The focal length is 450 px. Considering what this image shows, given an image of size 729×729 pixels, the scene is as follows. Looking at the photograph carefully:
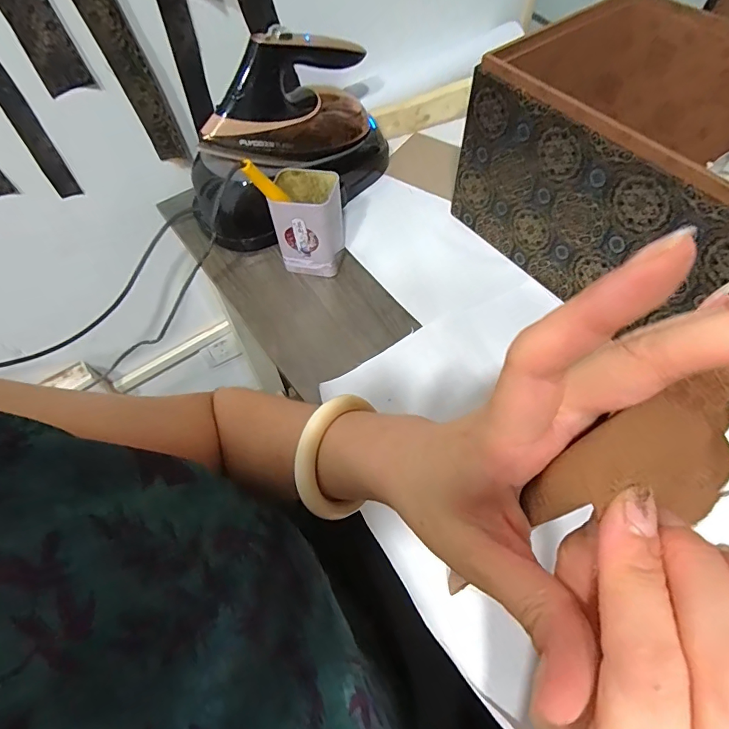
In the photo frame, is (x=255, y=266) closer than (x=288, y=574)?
No

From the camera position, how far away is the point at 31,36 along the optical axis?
0.416 m

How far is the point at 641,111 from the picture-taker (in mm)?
584

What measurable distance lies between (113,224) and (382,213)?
368mm

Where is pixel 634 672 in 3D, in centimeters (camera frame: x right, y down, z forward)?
(6.5, 7.4, 10.6)

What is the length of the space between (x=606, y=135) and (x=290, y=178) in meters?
0.326

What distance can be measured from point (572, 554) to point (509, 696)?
28.1 centimetres

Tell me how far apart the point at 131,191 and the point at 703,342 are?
0.663 meters

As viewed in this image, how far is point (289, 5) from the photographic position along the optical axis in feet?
1.893

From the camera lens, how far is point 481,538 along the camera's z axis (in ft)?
0.538

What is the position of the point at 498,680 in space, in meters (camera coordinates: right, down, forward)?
(0.106, 0.251, 0.354)

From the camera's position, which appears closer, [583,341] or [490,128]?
[583,341]

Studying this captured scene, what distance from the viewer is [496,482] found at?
0.492 ft

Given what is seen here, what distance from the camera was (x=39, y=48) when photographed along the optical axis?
1.402 ft

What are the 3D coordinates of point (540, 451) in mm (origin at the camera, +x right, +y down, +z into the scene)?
(57, 28, 144)

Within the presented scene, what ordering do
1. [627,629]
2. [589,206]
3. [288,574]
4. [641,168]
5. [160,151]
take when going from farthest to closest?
1. [160,151]
2. [589,206]
3. [641,168]
4. [288,574]
5. [627,629]

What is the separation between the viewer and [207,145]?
50.6 cm

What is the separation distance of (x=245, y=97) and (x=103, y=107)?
162 millimetres

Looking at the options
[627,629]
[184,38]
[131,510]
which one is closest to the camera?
[627,629]

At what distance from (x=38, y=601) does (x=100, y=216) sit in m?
0.566

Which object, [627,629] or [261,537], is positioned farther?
[261,537]

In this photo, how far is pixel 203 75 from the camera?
22.53 inches

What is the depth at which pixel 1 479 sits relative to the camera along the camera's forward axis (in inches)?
7.10
